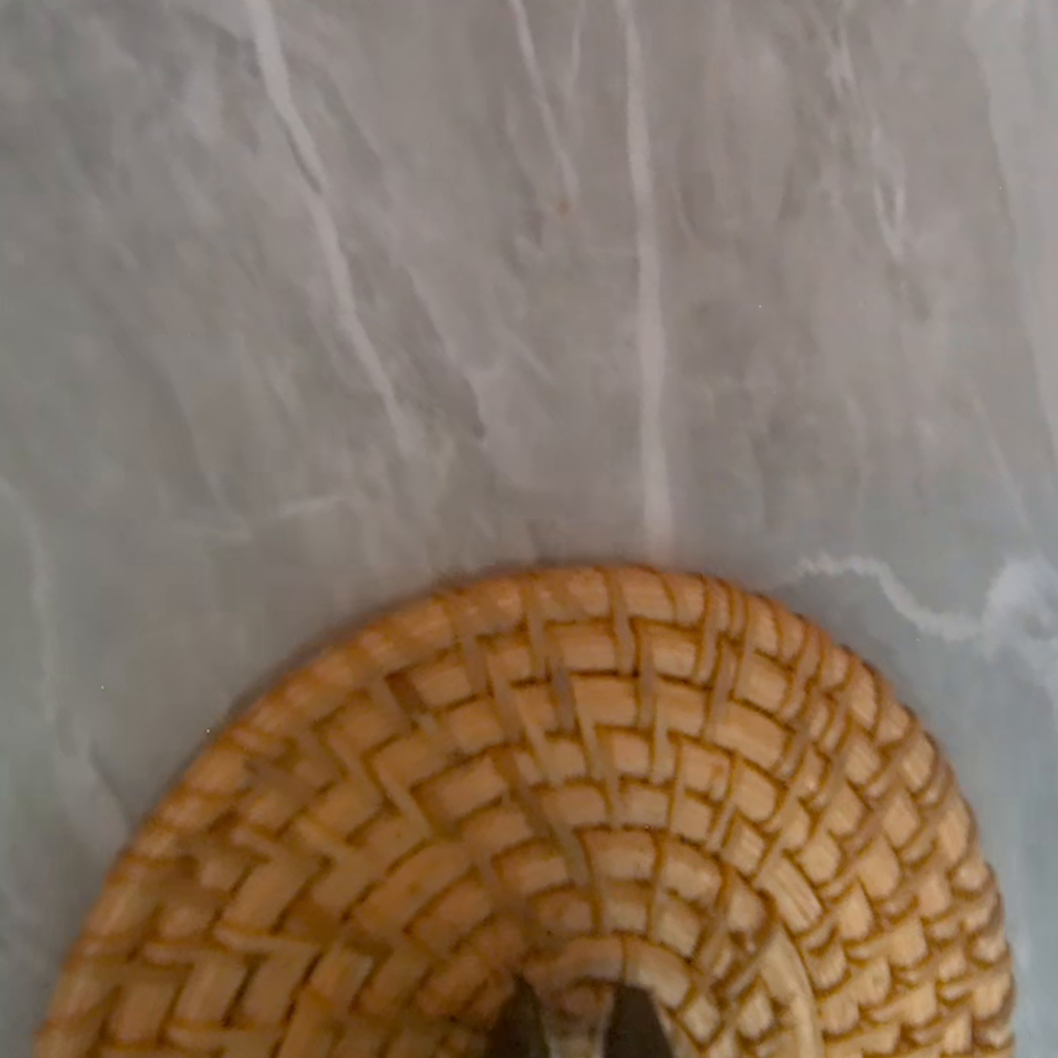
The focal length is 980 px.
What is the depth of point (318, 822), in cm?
9.3
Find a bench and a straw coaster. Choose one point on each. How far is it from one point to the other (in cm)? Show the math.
Bench: at (271, 87), depth ≈ 9.3 cm
Straw coaster: at (497, 810), depth ≈ 9.6 cm
Offset in the image plane ≈ 6.9 cm
Depth offset = 9.6 - 9.3 = 0.3 cm
Distance = √(offset in the image plane² + depth offset²) = √(6.9² + 0.3²) = 6.9 cm
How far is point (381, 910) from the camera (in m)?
0.093
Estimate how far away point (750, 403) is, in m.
0.110
